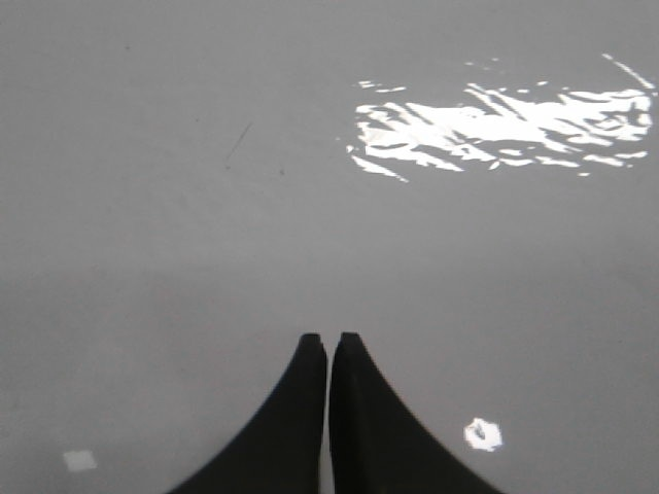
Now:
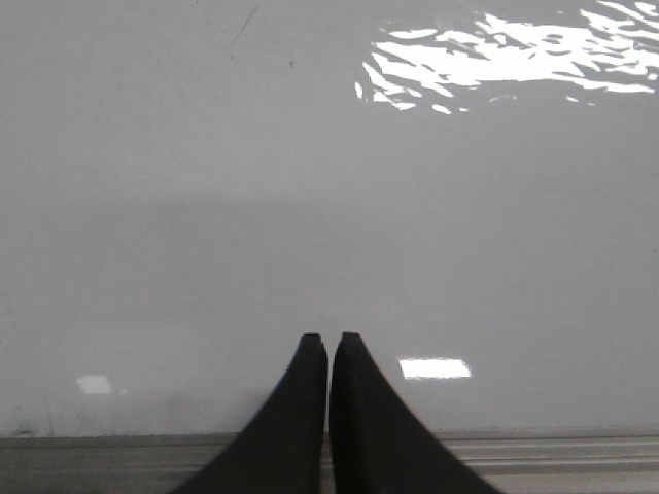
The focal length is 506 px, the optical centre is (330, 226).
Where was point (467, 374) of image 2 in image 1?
hidden
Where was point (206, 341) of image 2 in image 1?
[191, 427]
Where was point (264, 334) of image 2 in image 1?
hidden
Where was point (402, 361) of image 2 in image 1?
hidden
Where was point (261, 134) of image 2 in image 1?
[251, 234]
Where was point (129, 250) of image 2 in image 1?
[125, 338]
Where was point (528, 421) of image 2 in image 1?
out of view
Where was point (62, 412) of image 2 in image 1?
out of view
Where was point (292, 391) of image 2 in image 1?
on the gripper
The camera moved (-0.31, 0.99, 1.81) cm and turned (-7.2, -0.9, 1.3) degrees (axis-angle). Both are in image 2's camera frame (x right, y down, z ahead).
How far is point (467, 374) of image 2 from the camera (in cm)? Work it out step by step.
In image 1: hidden, so can't triangulate
Depth ≈ 14.3 cm
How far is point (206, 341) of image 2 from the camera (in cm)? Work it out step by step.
In image 1: (191, 427)
Lens distortion: small
Without the rotation = (191, 427) rotated by (7.2, 0.9, -1.3) degrees = (209, 359)
Parallax in y = 359 - 341 = 18 px
Pixels from centre = 359 - 226 = 133 px
Depth = (focal length * move down - pixels from centre * move ahead) / parallax = (506 * 0.99 - 133 * 1.81) / 18 = (500.94 - 240.73) / 18 = 260.21 / 18 = 14.5 cm
